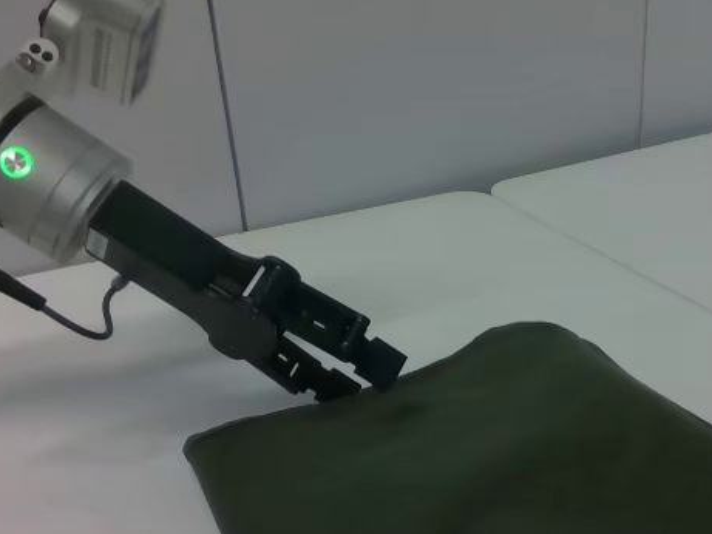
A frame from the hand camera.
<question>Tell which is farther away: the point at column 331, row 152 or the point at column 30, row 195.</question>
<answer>the point at column 331, row 152</answer>
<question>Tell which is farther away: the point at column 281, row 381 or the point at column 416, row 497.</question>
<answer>the point at column 281, row 381</answer>
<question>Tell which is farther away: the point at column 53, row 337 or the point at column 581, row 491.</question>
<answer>the point at column 53, row 337</answer>
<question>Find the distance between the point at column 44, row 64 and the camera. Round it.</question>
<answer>0.46 meters</answer>
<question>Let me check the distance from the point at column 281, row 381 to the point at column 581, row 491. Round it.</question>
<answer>0.17 meters</answer>
